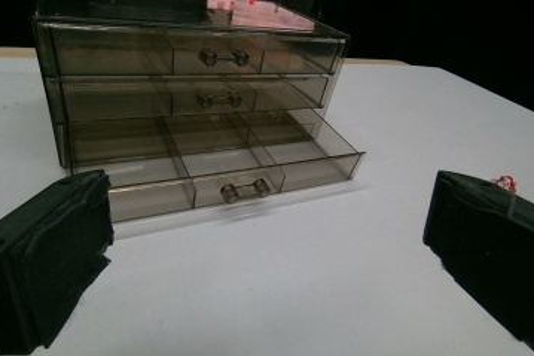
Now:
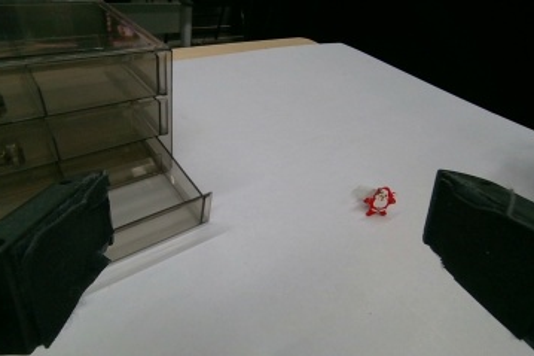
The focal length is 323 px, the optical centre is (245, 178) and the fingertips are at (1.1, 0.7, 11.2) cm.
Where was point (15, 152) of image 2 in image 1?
[235, 96]
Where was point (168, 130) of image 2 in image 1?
[325, 104]
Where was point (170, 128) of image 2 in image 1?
[327, 103]
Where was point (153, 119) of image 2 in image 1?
[309, 94]
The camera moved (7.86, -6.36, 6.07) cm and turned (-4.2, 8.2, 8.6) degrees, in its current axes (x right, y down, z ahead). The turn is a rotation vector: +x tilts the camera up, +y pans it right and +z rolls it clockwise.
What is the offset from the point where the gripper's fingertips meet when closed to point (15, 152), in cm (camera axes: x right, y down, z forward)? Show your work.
In image 1: (235, 96)
Lens distortion: small
Without the rotation = (235, 96) rotated by (4.2, -8.2, -8.6) degrees = (173, 75)
Parallax in x = 173 − 15 = 158 px
Pixels from centre = 173 − 245 = -72 px
Depth = (focal length × move right − pixels from centre × move ahead) / parallax = (323 × 7.86 − (-72) × 6.07) / 158 = (2538.78 − (-437.04)) / 158 = 2975.82 / 158 = 18.8 cm
Right of the camera = (x − centre x) × depth / focal length = (15 − 245) × 18.8 / 323 = -13.4 cm
Down from the camera = (y − centre y) × depth / focal length = (152 − 178) × 18.8 / 323 = -1.5 cm
Offset = (right, down, depth) − fingertips = (-13.4, -1.5, 18.8) − (1.1, 0.7, 11.2) = (-14.5, -2.2, 7.6) cm
Would the fingertips close on that exact spot? no
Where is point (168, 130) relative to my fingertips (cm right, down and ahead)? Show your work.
In image 1: (325, 104)
Lens distortion: small
Without the rotation = (325, 104) rotated by (4.2, -8.2, -8.6) degrees = (265, 73)
Parallax in x = 265 − 168 = 97 px
Pixels from centre = 265 − 245 = 20 px
Depth = (focal length × move right − pixels from centre × move ahead) / parallax = (323 × 7.86 − 20 × 6.07) / 97 = (2538.78 − 121.4) / 97 = 2417.38 / 97 = 24.9 cm
Right of the camera = (x − centre x) × depth / focal length = (168 − 245) × 24.9 / 323 = -5.9 cm
Down from the camera = (y − centre y) × depth / focal length = (130 − 178) × 24.9 / 323 = -3.7 cm
Offset = (right, down, depth) − fingertips = (-5.9, -3.7, 24.9) − (1.1, 0.7, 11.2) = (-7.0, -4.4, 13.7) cm
Would the fingertips close on that exact spot? no
